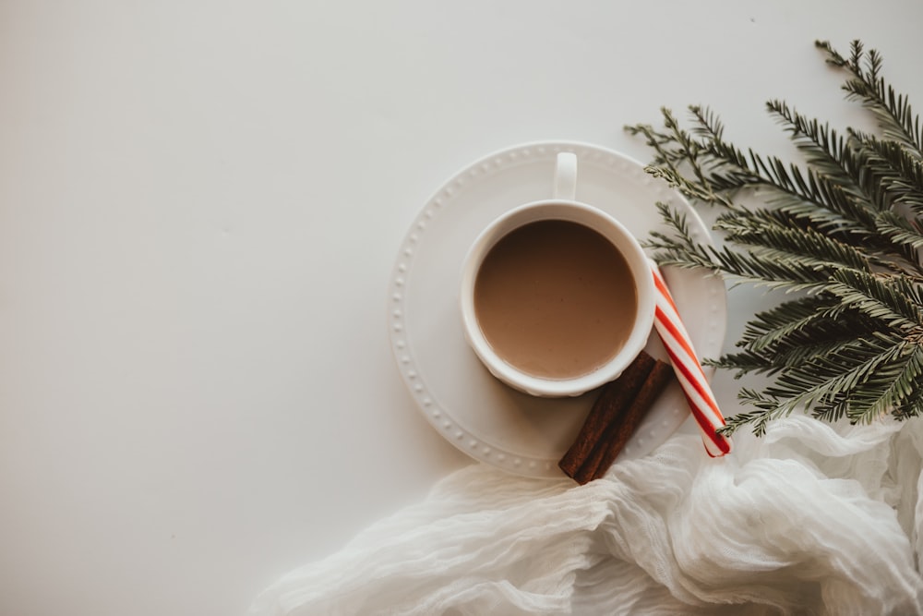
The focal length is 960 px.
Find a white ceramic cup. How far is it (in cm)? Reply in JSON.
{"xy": [574, 215], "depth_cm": 45.0}
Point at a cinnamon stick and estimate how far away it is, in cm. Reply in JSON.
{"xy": [605, 412], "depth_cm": 46.6}
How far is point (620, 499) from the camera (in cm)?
47.5
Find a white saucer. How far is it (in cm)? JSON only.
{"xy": [440, 321], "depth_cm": 47.4}
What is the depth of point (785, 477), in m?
0.464
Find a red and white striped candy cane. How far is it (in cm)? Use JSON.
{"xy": [688, 368], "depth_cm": 45.8}
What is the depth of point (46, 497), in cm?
52.1
